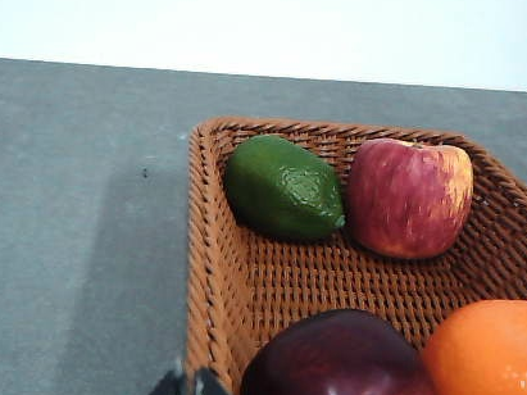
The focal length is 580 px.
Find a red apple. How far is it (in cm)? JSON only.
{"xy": [409, 189], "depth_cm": 32.4}
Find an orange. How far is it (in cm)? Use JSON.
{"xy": [505, 362], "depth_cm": 21.0}
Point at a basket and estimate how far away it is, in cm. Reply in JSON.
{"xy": [251, 282], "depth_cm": 33.5}
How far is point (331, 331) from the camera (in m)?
0.213
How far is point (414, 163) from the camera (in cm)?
32.5
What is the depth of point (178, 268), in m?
0.361
